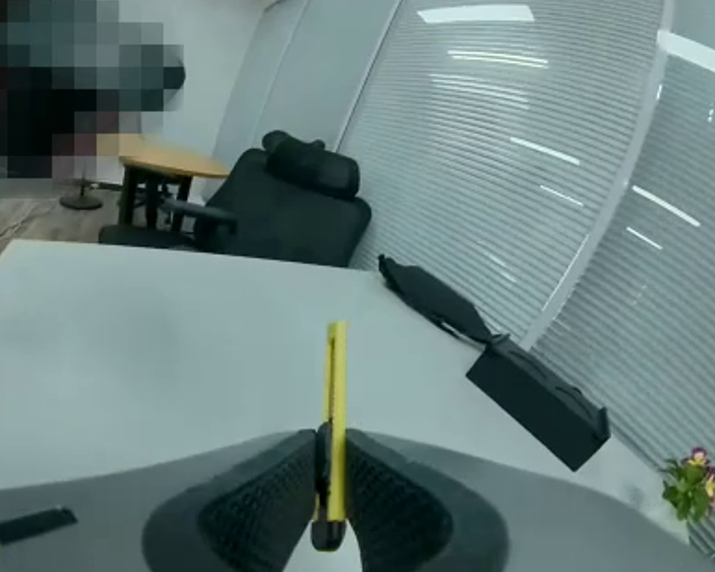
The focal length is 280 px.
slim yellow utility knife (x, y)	335,409
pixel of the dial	not in view
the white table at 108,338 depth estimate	0.214 metres
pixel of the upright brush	no upright brush in view
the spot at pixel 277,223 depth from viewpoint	0.945 metres
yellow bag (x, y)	no yellow bag in view
